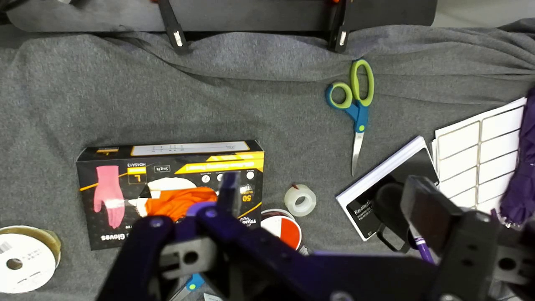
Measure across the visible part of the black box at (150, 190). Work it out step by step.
Actual size ≈ 24.1 cm
Endpoints: (81, 200), (262, 175)
Size in the image = √((262 − 81)² + (200 − 175)²) = 183 px
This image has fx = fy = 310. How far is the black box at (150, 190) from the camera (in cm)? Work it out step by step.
Distance from the camera = focal length × actual size ÷ size in the image = 310 × 24.1 ÷ 183 = 40.8 cm
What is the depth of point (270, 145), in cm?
51.1
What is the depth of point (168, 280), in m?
0.109
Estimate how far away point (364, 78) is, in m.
0.514
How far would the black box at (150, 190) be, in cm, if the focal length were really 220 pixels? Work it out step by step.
Distance from the camera = focal length × actual size ÷ size in the image = 220 × 24.1 ÷ 183 = 29.0 cm
